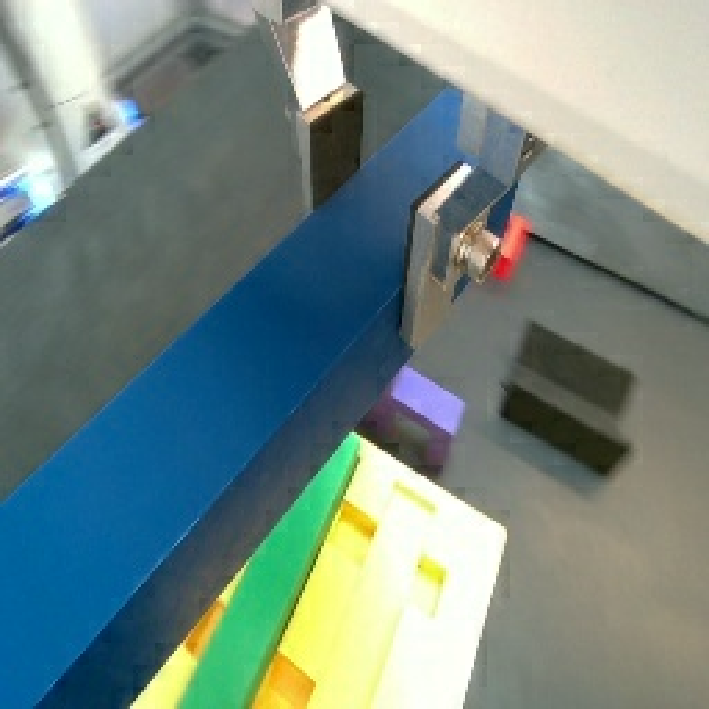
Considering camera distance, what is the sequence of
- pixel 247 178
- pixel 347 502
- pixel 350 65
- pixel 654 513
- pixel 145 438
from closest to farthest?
1. pixel 145 438
2. pixel 347 502
3. pixel 654 513
4. pixel 247 178
5. pixel 350 65

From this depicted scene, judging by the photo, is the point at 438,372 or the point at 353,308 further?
the point at 438,372

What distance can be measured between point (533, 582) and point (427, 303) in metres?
0.346

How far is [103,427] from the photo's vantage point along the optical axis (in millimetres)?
115

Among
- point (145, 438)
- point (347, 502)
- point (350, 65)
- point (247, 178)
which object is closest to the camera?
point (145, 438)

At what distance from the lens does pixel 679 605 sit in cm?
39.0

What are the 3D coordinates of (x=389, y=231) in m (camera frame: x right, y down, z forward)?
(0.015, -0.032, 0.148)

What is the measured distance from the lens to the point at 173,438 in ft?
0.373

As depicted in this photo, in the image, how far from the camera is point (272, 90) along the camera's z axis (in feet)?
1.788

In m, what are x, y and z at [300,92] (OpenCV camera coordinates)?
(-0.014, -0.062, 0.135)

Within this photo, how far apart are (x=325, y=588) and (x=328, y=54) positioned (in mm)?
293

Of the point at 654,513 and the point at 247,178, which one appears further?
the point at 247,178

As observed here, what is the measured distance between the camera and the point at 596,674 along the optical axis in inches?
14.32

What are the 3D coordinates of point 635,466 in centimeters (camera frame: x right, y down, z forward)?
(30.4, 8.6, 45.1)

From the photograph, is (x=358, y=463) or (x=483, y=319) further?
(x=483, y=319)

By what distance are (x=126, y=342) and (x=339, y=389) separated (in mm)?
345

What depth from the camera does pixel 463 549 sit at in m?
0.356

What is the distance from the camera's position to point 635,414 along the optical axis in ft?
1.574

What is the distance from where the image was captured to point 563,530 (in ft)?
1.376

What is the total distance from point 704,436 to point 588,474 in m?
0.144

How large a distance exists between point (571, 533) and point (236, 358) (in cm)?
40.7

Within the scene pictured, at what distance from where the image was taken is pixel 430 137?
17.2cm

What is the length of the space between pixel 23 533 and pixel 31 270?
13.00 inches
